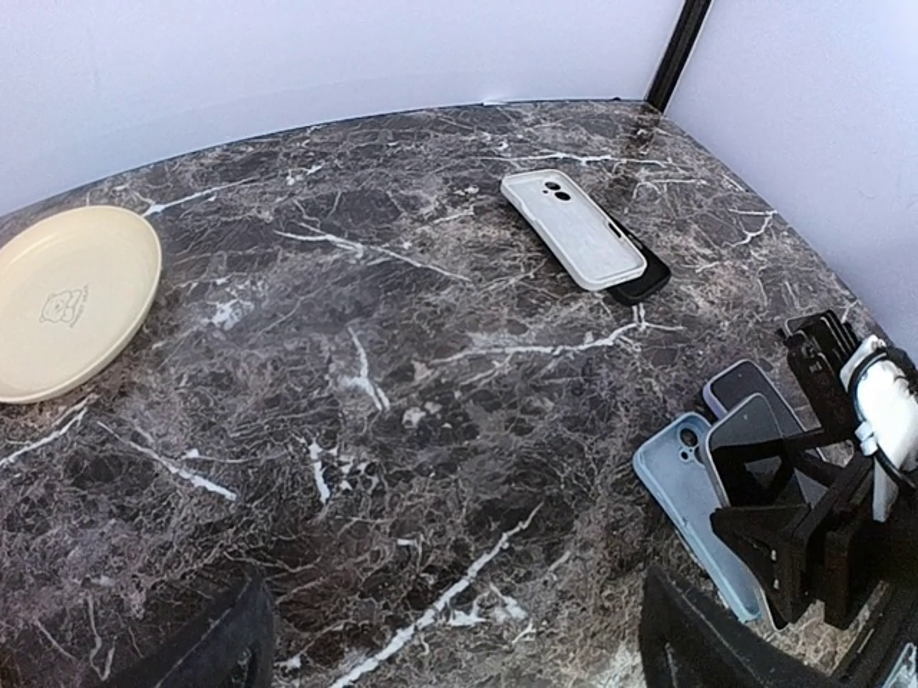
Query: Would a small rightward step of the gripper, as seen by the wrist camera, shrink its side-to-side gap to the dark phone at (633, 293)?
Result: yes
Query: From which side should air be blown at the beige plate at (81, 271) to move it away from the photo's middle, left or right?
Result: right
Query: Which direction, left or right, would you tug the dark phone to get it farther from the middle of the image?
Result: right
